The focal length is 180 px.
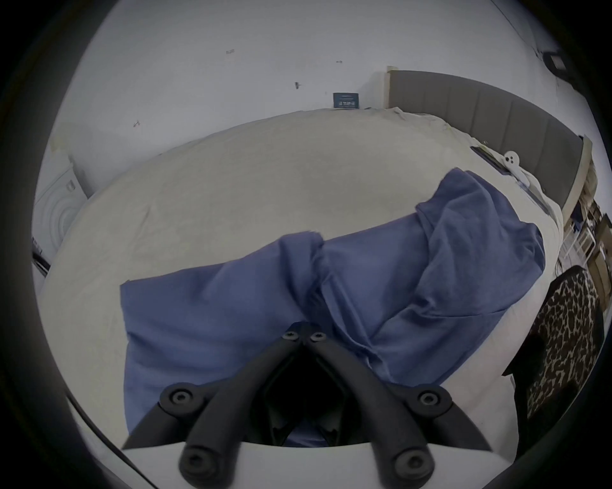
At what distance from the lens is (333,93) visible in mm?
832

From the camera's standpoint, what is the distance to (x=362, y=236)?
0.148 m

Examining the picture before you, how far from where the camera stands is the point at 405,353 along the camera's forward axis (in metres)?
0.090

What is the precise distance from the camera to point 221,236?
18.9cm

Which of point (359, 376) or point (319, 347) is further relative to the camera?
point (319, 347)

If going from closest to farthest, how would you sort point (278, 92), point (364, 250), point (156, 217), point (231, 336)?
1. point (231, 336)
2. point (364, 250)
3. point (156, 217)
4. point (278, 92)

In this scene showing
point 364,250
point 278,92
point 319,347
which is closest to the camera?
point 319,347

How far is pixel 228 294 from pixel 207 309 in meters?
0.020

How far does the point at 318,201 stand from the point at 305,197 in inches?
0.73

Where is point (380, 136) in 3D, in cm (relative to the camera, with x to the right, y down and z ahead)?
(19.7, -28.9, 40.0)

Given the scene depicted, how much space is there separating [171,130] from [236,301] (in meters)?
1.172

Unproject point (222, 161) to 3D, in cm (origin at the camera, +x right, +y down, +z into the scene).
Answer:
(-18.6, -18.6, 34.5)

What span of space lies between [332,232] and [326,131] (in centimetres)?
40.4

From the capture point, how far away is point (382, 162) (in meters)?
0.291

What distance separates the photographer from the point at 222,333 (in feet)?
0.347

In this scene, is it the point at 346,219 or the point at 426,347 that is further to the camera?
the point at 346,219

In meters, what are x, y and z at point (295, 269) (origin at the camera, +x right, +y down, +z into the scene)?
(-0.008, 0.016, 0.120)

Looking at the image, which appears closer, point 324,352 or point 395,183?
point 324,352

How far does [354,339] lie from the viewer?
10.2cm

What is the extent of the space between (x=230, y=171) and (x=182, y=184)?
111 mm

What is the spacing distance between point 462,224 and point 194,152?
2.160ft

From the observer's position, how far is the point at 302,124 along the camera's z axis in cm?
53.7

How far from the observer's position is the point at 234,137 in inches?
19.92
